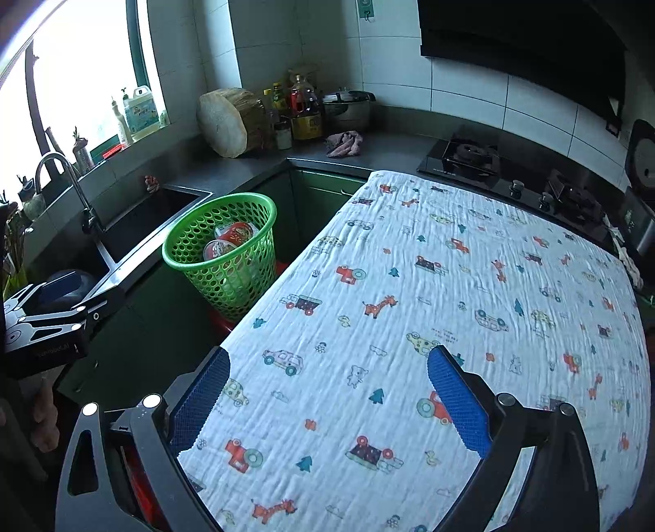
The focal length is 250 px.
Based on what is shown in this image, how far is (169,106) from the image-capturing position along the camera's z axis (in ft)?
2.42

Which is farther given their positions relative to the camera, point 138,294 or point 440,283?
point 138,294

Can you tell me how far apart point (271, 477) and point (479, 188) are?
0.76 meters

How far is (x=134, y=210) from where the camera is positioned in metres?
0.73

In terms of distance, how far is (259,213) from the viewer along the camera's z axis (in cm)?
58.5

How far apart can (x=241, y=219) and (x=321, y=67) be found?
0.96 m

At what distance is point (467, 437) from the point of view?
67mm

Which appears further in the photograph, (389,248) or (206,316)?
(206,316)

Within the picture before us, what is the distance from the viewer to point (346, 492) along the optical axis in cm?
18.0

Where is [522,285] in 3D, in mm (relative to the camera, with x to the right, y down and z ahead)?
(321, 11, 324)

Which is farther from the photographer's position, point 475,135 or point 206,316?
point 475,135

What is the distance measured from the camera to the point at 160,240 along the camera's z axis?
539mm

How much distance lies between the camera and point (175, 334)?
639mm

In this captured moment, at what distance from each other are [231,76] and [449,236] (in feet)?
3.39

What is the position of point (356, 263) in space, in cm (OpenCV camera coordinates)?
(4.6, -2.4, 39.3)

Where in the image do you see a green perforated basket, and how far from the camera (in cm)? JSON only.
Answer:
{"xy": [223, 262], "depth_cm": 41.5}

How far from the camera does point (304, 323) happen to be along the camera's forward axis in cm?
32.6

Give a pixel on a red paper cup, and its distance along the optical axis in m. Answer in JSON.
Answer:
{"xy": [231, 237], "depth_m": 0.466}

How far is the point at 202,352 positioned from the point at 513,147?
144.0 cm
